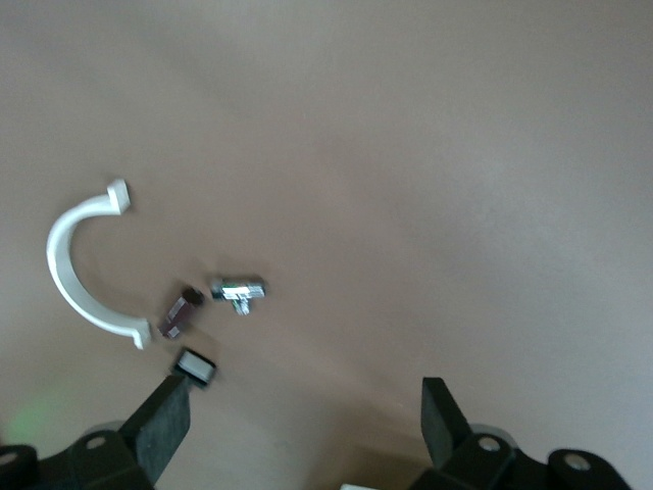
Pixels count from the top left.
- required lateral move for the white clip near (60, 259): left
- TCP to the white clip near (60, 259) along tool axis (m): 0.28
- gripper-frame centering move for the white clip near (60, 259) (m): 0.29 to the left, 0.03 up
